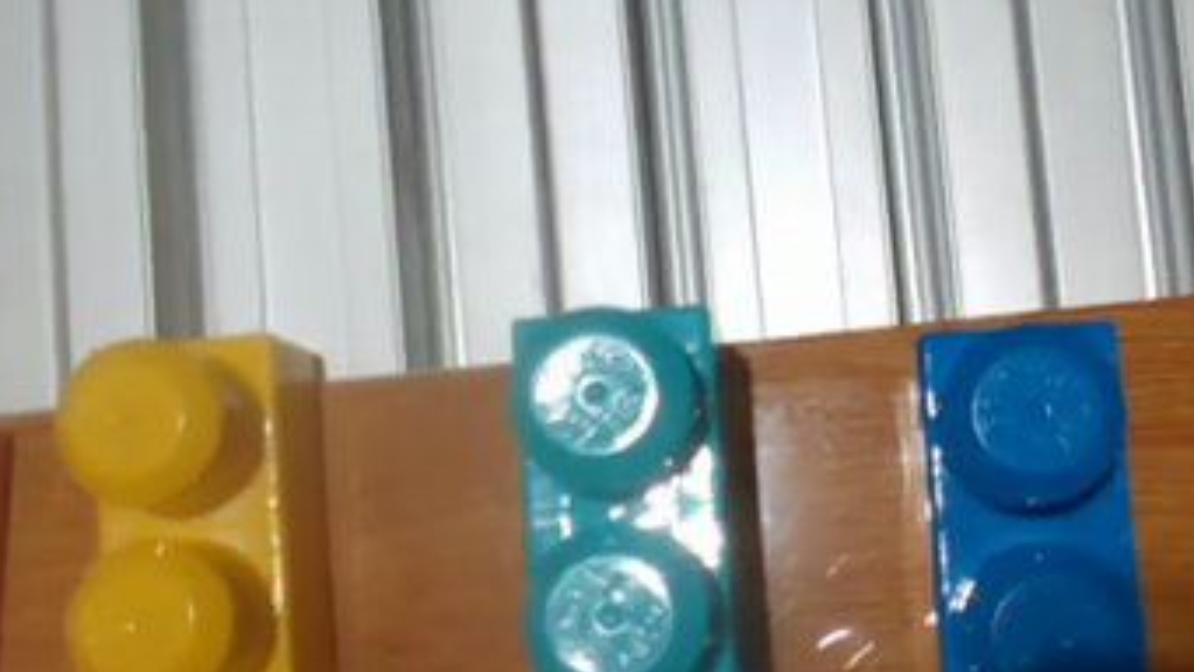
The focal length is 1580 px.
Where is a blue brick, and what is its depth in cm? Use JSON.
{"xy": [1045, 635], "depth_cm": 22.5}
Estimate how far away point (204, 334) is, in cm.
28.9
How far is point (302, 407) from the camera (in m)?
0.274
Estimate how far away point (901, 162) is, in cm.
28.8
